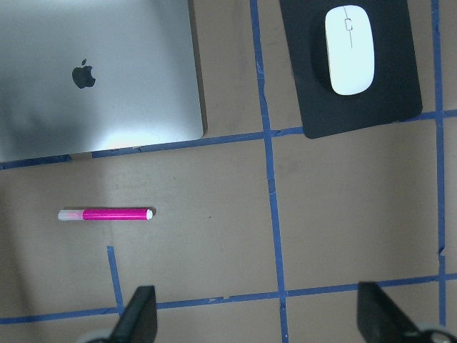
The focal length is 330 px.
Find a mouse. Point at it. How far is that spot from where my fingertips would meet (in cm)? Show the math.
Where the fingertips would meet: at (254, 291), depth ≈ 16.0 cm
Mouse: at (348, 26), depth ≈ 41.8 cm
Ahead = object depth - fingertip depth = 41.8 - 16.0 = 25.8 cm
Right of the fingertips ≈ 13.7 cm
Down from the fingertips ≈ -24.0 cm
Distance = √(ahead² + right² + down²) = √(25.8² + 13.7² + (-24.0)²) = 37.8 cm
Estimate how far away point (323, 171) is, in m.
0.469
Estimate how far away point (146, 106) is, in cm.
45.2
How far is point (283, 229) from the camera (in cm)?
48.2
